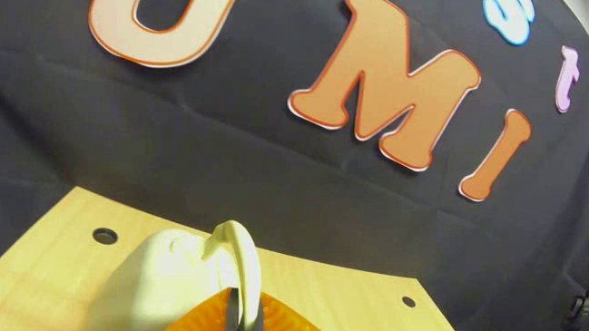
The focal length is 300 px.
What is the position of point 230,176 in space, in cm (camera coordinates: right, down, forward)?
(-13.8, 2.7, 62.2)

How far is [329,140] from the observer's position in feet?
2.04

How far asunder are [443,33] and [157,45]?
2.016 ft

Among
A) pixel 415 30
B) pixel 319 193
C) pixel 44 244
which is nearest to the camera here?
pixel 44 244

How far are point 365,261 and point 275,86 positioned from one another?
0.63 metres

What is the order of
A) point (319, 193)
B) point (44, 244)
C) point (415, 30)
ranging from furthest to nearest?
1. point (319, 193)
2. point (415, 30)
3. point (44, 244)

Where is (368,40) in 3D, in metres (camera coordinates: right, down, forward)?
(0.158, -0.284, 0.527)

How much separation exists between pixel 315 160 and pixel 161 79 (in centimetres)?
37.6

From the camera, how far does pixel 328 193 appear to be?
2.252ft

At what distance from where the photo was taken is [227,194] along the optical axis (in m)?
0.64

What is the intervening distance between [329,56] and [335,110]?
125 millimetres

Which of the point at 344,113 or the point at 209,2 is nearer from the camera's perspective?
the point at 209,2

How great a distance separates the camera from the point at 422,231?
80.3 centimetres

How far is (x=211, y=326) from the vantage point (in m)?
0.10

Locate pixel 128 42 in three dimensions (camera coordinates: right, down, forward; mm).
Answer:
(-306, -274, 442)

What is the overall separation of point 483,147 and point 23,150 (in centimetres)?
121.3

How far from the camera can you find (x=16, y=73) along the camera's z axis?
0.39 meters

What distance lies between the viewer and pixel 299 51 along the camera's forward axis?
52.2 centimetres

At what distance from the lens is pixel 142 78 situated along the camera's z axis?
0.48m

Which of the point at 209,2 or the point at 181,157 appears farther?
the point at 181,157

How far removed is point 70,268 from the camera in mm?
393

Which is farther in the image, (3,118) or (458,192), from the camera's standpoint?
(458,192)

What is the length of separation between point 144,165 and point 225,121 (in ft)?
0.70
